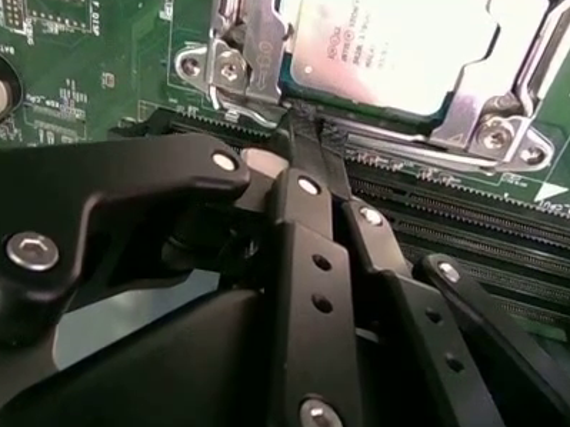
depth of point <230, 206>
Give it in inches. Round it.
about 4 in
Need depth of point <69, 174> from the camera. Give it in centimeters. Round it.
about 8 cm
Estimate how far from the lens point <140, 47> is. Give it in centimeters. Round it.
about 15 cm
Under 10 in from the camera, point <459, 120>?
yes
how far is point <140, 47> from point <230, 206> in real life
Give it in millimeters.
about 71 mm
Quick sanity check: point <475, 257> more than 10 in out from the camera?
no
